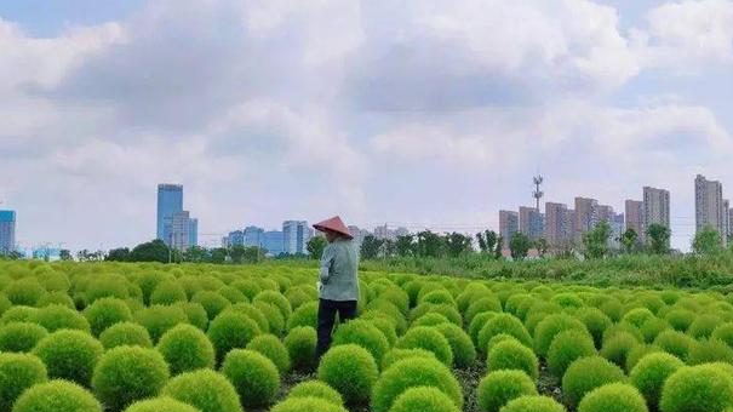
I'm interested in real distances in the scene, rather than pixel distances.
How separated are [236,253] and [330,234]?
132ft

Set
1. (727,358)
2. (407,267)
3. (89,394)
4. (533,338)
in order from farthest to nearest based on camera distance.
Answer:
(407,267)
(533,338)
(727,358)
(89,394)

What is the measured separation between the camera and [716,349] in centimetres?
949

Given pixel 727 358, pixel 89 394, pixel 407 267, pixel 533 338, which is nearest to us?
pixel 89 394

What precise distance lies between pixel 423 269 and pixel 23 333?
33.3 meters

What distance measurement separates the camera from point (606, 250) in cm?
4682

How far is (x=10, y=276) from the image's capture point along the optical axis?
1373cm

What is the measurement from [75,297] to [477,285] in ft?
23.7

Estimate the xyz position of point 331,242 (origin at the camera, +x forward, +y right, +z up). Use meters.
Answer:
(10.37, -0.45, -0.49)

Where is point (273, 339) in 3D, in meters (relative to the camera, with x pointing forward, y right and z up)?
(9.10, -1.06, -1.54)

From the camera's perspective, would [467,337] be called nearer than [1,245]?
Yes

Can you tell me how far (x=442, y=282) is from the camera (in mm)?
16317

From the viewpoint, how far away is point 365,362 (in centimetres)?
812

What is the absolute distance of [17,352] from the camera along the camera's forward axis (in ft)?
26.9

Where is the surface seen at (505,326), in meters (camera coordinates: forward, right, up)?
(10.82, 1.94, -1.68)

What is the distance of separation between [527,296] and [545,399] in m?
7.01

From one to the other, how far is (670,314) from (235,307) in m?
6.60

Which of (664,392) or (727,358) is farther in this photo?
(727,358)

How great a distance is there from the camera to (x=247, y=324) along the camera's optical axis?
978 centimetres

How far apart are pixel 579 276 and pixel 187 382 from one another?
98.2 feet

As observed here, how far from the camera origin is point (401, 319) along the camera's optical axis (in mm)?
12235

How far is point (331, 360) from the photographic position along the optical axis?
8144 millimetres

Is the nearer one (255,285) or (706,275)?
(255,285)
